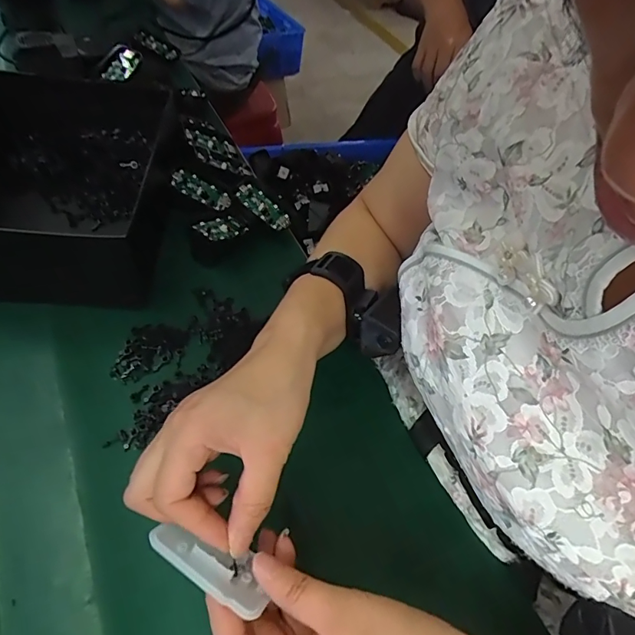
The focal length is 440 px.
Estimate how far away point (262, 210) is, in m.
0.480
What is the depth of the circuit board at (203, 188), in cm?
48.2
